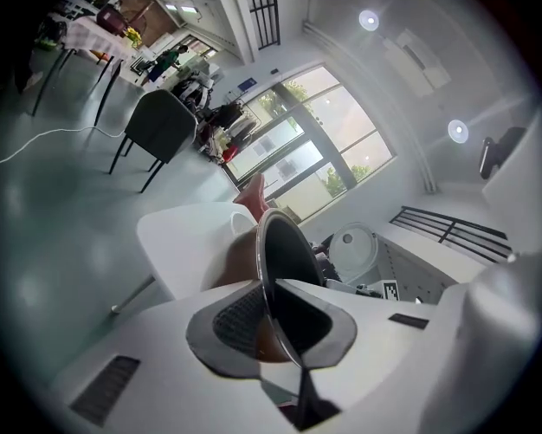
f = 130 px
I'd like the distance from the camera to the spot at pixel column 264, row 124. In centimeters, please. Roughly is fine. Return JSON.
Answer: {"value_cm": 323}
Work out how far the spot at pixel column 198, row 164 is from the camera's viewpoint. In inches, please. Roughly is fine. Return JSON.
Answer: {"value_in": 94}
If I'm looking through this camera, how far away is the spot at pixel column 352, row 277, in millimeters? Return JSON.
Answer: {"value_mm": 540}
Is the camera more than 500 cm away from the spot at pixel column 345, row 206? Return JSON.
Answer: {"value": false}
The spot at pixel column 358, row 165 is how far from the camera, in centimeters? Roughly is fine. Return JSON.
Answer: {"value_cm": 328}
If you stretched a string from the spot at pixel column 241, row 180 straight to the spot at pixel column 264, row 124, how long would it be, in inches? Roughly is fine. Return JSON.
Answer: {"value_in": 68}
